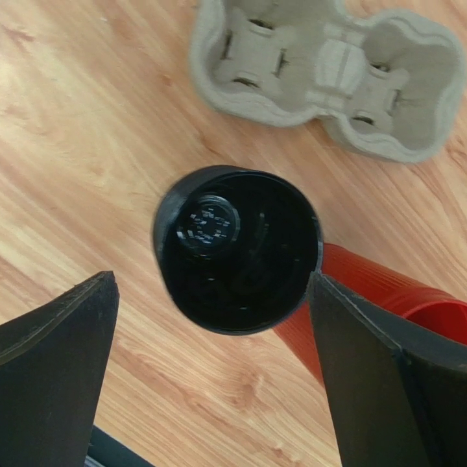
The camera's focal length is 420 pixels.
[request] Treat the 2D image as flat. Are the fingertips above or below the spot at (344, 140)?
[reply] Below
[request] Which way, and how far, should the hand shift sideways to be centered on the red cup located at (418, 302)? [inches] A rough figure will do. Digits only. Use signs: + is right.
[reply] 5
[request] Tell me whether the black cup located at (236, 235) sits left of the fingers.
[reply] No
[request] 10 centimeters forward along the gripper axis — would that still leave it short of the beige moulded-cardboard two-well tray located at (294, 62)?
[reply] Yes
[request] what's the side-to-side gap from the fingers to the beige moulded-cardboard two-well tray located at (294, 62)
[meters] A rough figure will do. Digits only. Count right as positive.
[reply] 0.06
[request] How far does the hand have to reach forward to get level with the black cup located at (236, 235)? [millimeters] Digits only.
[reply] 98
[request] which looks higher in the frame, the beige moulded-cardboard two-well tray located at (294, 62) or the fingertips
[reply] The beige moulded-cardboard two-well tray located at (294, 62)
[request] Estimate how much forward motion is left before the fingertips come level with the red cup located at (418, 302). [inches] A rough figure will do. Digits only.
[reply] 2
